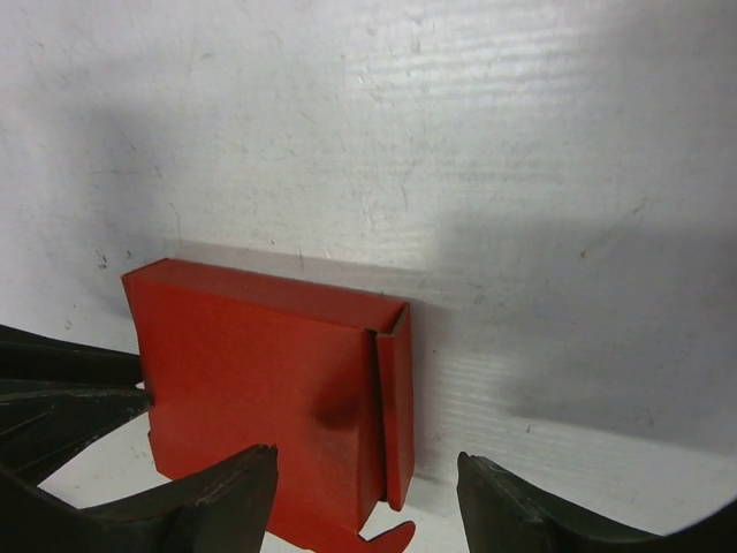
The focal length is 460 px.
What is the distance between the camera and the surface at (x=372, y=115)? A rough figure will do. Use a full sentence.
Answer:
The z-distance from the camera to the surface at (x=372, y=115) is 14 cm.
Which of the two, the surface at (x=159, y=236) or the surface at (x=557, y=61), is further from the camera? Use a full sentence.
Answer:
As for the surface at (x=159, y=236) and the surface at (x=557, y=61), the farther away is the surface at (x=159, y=236).
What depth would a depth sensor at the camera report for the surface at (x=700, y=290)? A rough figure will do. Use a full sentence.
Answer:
The range from the camera to the surface at (x=700, y=290) is 12 cm.
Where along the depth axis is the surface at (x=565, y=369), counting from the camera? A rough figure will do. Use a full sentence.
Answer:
The camera sees the surface at (x=565, y=369) at a depth of 14 cm.
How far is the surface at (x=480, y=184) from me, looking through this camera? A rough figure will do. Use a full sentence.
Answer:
From where the picture was taken, the surface at (x=480, y=184) is about 14 cm away.
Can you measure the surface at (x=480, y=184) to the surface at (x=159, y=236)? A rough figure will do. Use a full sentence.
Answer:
The 3D distance between the surface at (x=480, y=184) and the surface at (x=159, y=236) comes to 15 cm.
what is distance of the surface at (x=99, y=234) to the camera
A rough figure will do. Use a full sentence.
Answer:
By my estimate, the surface at (x=99, y=234) is 23 cm from the camera.
